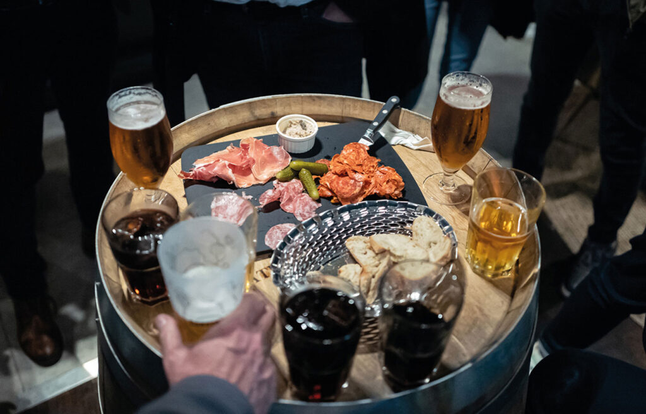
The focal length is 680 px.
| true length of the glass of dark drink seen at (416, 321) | 5.6 in |
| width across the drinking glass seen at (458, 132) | 2.9 in |
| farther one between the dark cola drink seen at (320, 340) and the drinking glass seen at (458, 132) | The drinking glass |
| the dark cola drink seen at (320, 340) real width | 3.0 in |
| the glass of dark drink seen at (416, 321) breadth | 3.1 in |
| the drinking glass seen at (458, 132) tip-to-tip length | 7.2 in |
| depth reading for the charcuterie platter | 41.3 in |
